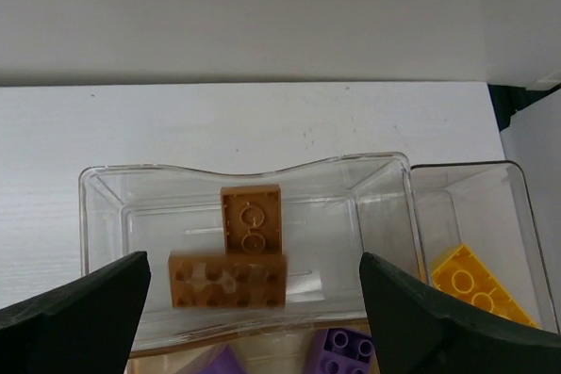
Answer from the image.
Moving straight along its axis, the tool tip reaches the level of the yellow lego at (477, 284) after 2.4 centimeters.
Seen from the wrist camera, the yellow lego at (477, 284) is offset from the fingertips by 12.6 centimeters to the right.
